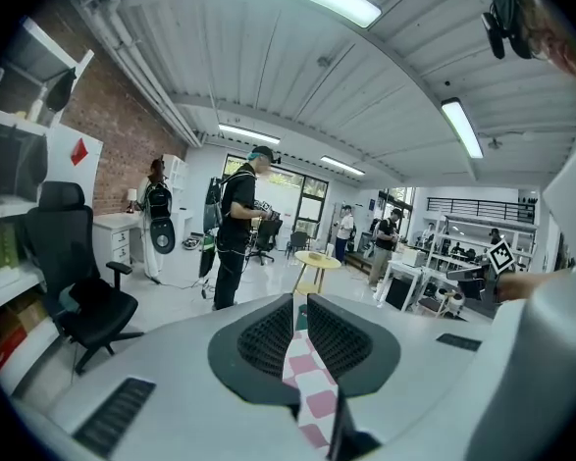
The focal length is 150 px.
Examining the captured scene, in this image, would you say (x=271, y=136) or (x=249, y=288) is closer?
(x=249, y=288)

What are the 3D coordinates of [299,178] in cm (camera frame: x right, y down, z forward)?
(41.5, -190.8, 520.1)

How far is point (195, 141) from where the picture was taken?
3459 mm

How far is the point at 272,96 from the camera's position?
6.470 feet

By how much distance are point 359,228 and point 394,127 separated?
171.99 inches

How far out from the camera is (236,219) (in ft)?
4.239

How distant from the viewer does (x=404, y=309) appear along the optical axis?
2008 millimetres

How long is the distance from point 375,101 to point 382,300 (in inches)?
138.40

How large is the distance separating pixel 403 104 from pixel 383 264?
3.081 meters

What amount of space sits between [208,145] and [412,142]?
5.458m

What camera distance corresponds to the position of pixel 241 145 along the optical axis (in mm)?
4244

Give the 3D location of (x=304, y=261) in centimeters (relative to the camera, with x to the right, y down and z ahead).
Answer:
(20.3, 38.4, 181.5)

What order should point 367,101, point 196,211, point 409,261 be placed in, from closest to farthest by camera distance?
point 367,101 → point 409,261 → point 196,211

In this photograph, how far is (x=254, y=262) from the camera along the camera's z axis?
3.494 metres

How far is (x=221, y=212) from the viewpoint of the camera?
1.271m

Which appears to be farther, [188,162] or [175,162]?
[188,162]

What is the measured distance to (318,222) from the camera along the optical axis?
5.536 meters
